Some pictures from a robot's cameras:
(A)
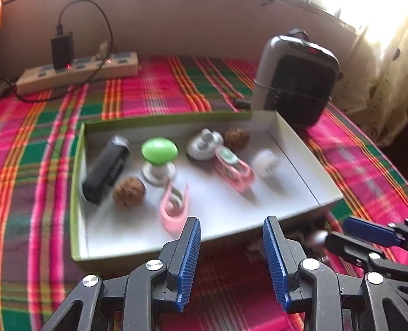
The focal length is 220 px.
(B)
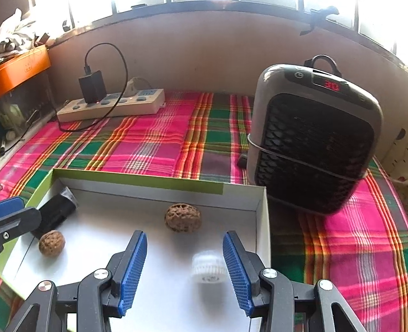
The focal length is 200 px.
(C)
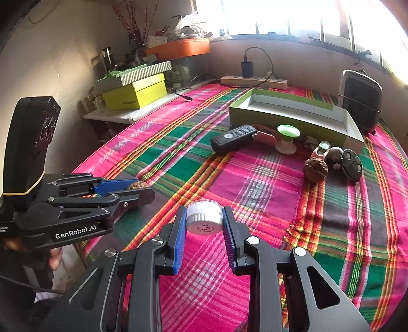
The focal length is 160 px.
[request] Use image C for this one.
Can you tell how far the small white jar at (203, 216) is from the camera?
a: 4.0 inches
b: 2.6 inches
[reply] a: 4.0 inches
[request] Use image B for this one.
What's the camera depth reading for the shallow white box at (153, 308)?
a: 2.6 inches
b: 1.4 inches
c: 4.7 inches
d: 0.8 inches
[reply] c: 4.7 inches
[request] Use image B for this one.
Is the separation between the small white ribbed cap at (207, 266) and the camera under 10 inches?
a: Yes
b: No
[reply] a: Yes
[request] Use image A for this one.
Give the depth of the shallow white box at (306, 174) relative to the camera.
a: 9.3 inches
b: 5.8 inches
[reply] a: 9.3 inches
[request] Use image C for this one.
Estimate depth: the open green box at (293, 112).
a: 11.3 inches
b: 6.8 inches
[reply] a: 11.3 inches
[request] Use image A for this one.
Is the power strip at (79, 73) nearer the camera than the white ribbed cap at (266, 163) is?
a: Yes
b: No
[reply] b: No
